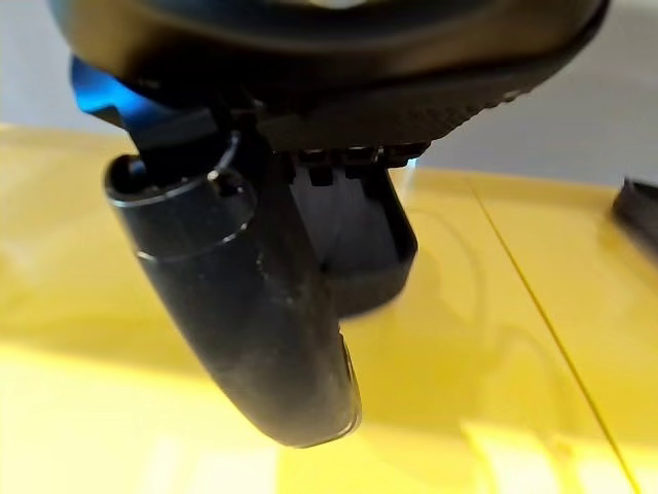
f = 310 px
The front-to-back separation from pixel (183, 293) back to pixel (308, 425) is 2.2 cm.
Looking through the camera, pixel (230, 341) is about 6.3 cm away.
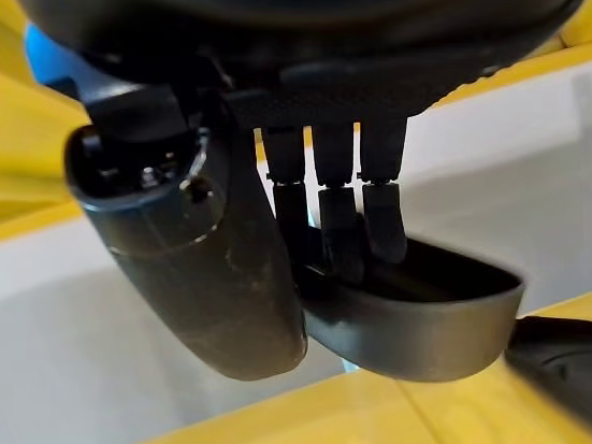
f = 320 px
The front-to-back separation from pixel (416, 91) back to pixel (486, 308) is 2.5 cm.
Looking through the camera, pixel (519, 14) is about 4.7 cm away.
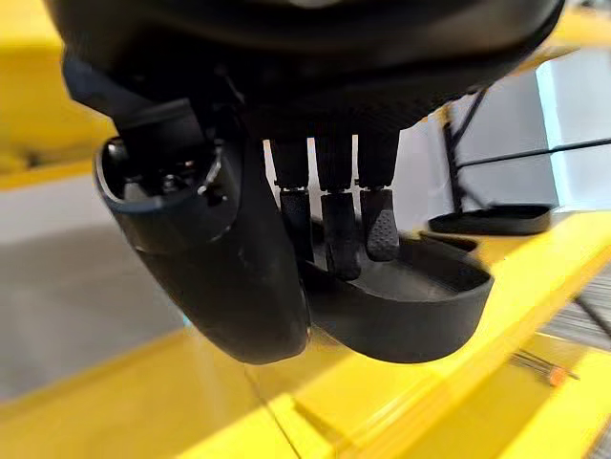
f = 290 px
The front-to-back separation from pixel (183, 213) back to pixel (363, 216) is 7.8 cm.
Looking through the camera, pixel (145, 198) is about 5.4 cm away.
